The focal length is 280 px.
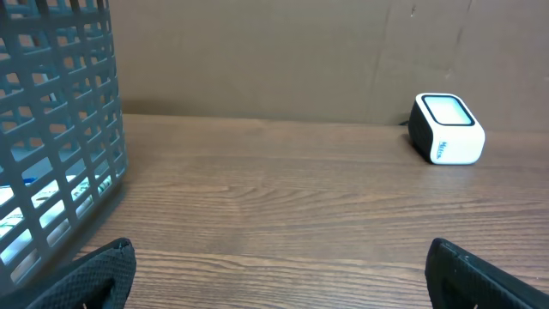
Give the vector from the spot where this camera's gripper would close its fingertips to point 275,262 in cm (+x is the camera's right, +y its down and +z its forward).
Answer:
(0.1, 8.1, 20.2)

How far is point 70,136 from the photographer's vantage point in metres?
0.261

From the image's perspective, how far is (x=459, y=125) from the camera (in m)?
0.459

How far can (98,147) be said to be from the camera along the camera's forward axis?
31.1 cm

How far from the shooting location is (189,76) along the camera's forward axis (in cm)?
59.9

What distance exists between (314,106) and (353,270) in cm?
39.8

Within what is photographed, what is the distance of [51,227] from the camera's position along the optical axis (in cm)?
24.0

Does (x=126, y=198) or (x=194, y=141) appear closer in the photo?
(x=126, y=198)

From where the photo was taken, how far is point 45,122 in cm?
22.8

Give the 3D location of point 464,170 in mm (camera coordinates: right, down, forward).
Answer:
(317, 26, 463)

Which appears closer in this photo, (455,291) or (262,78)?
(455,291)

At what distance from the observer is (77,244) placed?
311 millimetres

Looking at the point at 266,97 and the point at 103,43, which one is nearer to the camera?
the point at 103,43

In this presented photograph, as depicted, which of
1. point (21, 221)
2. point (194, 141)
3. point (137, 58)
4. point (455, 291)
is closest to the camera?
point (455, 291)

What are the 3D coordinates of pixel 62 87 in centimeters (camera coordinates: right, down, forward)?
(-18.9, -6.0, 24.4)

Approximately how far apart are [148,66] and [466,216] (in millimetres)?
631

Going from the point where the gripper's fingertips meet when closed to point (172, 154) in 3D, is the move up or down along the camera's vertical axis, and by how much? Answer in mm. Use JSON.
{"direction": "up", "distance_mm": 35}

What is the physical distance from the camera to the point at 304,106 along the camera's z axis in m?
0.617

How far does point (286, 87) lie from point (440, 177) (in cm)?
33.8

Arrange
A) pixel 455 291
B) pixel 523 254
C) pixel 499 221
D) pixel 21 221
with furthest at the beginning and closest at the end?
pixel 499 221 → pixel 523 254 → pixel 21 221 → pixel 455 291

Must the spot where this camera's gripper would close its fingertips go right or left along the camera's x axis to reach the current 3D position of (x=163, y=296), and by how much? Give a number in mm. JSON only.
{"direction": "left", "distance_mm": 104}

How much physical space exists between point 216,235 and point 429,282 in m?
0.272

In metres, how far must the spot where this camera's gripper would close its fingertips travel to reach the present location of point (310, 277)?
0.210

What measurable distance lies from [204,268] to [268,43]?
43.6 cm

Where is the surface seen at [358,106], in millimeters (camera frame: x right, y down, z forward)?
(181, -107, 610)

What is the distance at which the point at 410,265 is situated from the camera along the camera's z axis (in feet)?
0.971

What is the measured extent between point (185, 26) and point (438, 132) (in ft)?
1.651
